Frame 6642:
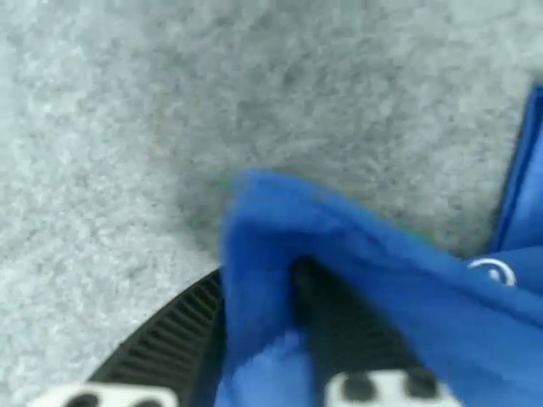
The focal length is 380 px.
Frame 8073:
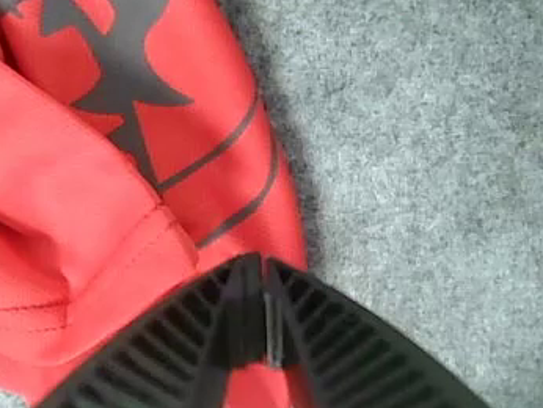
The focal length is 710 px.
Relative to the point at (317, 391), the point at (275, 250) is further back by 4.9 in.
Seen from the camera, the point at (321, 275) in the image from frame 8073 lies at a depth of 9.6 in.
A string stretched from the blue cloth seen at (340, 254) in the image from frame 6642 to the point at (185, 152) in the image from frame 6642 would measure 2.2 in.
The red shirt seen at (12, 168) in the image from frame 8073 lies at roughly 7.6 in from the camera.
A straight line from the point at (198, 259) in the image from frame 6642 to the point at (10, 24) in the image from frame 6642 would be 3.4 in long.
